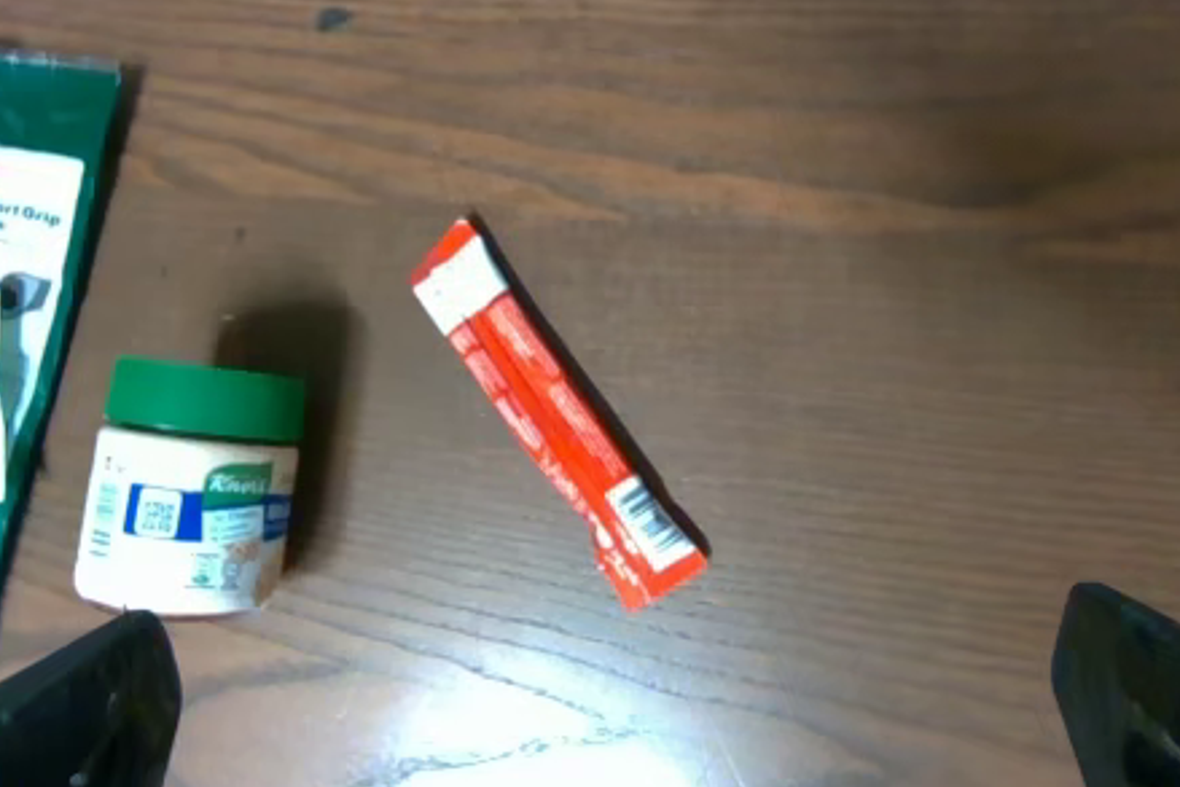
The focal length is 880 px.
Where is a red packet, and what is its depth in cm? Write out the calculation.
Position in the image: (649, 557)
Edges: (433, 248), (670, 590)
Apparent span = sqrt((670 - 433)^2 + (590 - 248)^2) = 416 px
True span: about 15.4 cm
Depth = focal length * true span / apparent span = 880 * 15.4 / 416 = 32.6 cm
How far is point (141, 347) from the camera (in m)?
0.362
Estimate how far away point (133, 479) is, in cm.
28.0
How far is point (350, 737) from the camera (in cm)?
32.5
